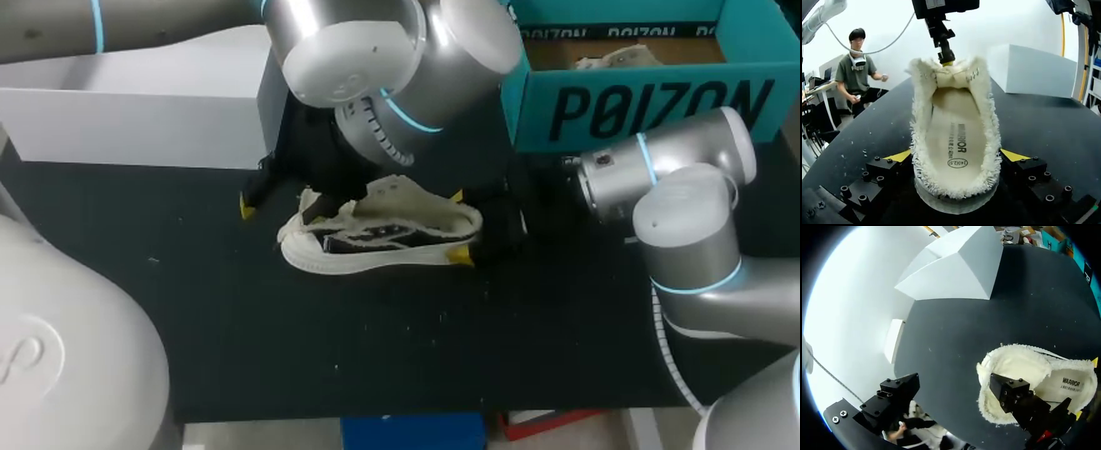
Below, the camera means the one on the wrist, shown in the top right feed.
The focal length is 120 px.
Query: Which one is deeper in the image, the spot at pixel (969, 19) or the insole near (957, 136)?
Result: the spot at pixel (969, 19)
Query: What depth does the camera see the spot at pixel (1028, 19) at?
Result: approximately 108.0 cm
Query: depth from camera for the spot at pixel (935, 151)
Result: approximately 11.2 cm
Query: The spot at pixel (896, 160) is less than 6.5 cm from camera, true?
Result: no
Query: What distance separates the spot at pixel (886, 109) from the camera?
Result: approximately 24.8 cm
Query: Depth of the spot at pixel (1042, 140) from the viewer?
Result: approximately 14.4 cm
